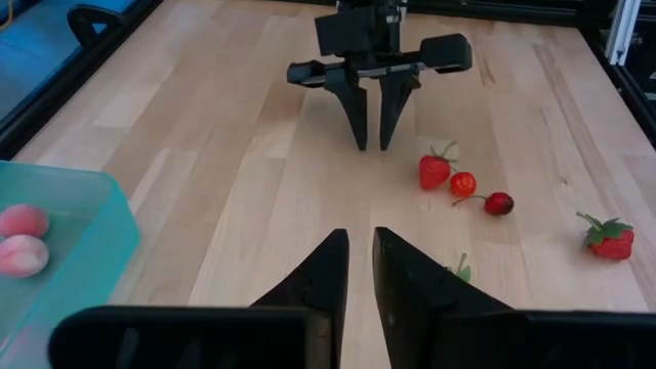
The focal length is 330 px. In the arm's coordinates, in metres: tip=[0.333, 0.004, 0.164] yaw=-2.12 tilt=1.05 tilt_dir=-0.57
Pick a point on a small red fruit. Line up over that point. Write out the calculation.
Small red fruit: at (463, 180)
Where the gripper would land: (337, 368)
Offset right in the picture ≈ 0.126 m
Offset up in the picture ≈ 0.162 m
Picture right, in the arm's axes = (cos(yaw), sin(yaw)) = (cos(-2.12), sin(-2.12)) = (-0.522, -0.853)
Picture up, in the arm's axes = (-sin(yaw), cos(yaw)) = (0.853, -0.522)
Move = offset right · picture right + offset up · picture up = 0.126 · (-0.522, -0.853) + 0.162 · (0.853, -0.522) = (0.072, -0.192) m
New position = tip + move = (0.333, 0.004) + (0.072, -0.192) = (0.405, -0.188) m
Distance to move = √(0.072² + (-0.192)²) = 0.205 m
Lined up to begin with (within 0.02 m)? 0.205 ≥ 0.02, so no
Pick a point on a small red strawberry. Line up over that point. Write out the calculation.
Small red strawberry: at (609, 239)
Where the gripper would land: (337, 368)
Offset right in the picture ≈ 0.237 m
Offset up in the picture ≈ 0.094 m
Picture right, in the arm's axes = (cos(yaw), sin(yaw)) = (cos(-2.12), sin(-2.12)) = (-0.522, -0.853)
Picture up, in the arm's axes = (-sin(yaw), cos(yaw)) = (0.853, -0.522)
Move = offset right · picture right + offset up · picture up = 0.237 · (-0.522, -0.853) + 0.094 · (0.853, -0.522) = (-0.044, -0.251) m
New position = tip + move = (0.333, 0.004) + (-0.044, -0.251) = (0.289, -0.247) m
Distance to move = √((-0.044)² + (-0.251)²) = 0.255 m
Lined up to begin with (within 0.02 m)? 0.255 ≥ 0.02, so no
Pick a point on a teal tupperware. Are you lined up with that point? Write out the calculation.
Teal tupperware: at (92, 237)
Where the gripper would land: (337, 368)
Offset right in the picture ≈ -0.178 m
Offset up in the picture ≈ 0.070 m
Picture right, in the arm's axes = (cos(yaw), sin(yaw)) = (cos(-2.12), sin(-2.12)) = (-0.522, -0.853)
Picture up, in the arm's axes = (-sin(yaw), cos(yaw)) = (0.853, -0.522)
Move = offset right · picture right + offset up · picture up = -0.178 · (-0.522, -0.853) + 0.070 · (0.853, -0.522) = (0.153, 0.115) m
New position = tip + move = (0.333, 0.004) + (0.153, 0.115) = (0.486, 0.119) m
Distance to move = √(0.153² + 0.115²) = 0.191 m
Lined up (within 0.02 m)? 0.191 ≥ 0.02, so no
